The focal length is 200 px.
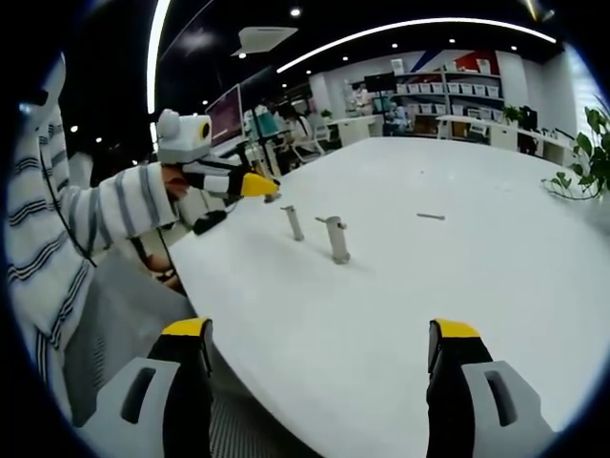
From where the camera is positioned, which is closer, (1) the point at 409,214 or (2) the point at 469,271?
(2) the point at 469,271

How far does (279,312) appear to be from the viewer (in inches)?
8.96

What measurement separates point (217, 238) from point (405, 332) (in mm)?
430

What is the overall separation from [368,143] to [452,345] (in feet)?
3.43

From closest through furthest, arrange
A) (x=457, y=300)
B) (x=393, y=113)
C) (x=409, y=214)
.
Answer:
(x=457, y=300) < (x=409, y=214) < (x=393, y=113)

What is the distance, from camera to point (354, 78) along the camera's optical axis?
426.9cm

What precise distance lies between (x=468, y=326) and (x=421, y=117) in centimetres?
539.8

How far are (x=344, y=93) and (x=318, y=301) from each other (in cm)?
601.8

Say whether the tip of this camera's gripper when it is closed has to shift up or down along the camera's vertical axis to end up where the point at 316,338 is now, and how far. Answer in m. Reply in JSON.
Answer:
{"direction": "down", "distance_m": 0.047}

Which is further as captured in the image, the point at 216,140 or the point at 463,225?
the point at 216,140

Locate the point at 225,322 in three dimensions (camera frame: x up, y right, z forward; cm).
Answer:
(-11.8, -11.6, 22.7)

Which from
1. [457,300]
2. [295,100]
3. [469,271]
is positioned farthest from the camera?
[295,100]

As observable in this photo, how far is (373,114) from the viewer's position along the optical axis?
3.54m

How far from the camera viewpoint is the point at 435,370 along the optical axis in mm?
59

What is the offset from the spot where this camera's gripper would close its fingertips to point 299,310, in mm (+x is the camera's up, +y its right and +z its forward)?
(-30, -21, 99)

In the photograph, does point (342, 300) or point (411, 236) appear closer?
point (342, 300)

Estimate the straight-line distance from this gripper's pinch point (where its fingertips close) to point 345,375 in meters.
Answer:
0.07

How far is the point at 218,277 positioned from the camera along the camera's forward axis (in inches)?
12.30

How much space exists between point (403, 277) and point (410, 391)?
0.456 ft

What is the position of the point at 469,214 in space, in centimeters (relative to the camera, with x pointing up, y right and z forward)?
(3.4, 28.1, 28.7)

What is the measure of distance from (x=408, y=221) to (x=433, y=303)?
6.60 inches

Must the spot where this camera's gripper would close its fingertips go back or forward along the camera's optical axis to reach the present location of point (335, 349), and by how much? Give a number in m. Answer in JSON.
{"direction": "forward", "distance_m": 0.048}

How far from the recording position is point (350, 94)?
4.58 meters

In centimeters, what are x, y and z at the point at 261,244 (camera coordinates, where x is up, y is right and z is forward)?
(-2.2, -9.9, 36.7)

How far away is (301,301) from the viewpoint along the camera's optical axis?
0.24m

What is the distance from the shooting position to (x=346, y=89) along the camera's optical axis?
4507mm

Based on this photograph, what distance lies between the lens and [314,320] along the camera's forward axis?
0.21 meters
